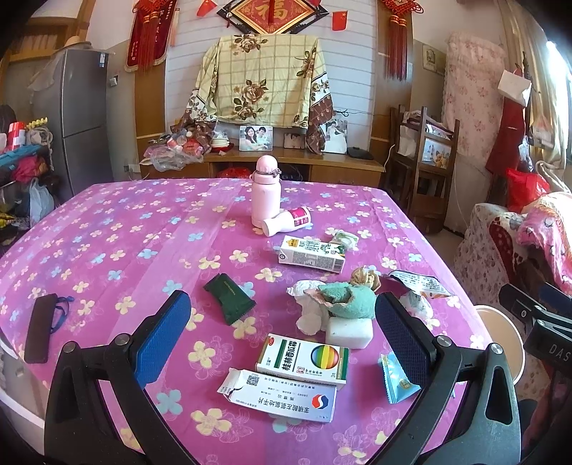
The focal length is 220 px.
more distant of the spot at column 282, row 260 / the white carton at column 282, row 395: spot at column 282, row 260
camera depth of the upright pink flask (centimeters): 47.7
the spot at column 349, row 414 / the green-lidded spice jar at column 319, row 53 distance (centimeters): Not in the image.
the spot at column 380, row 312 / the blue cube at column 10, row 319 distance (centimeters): Can't see any blue cube.
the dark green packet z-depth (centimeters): 30.0
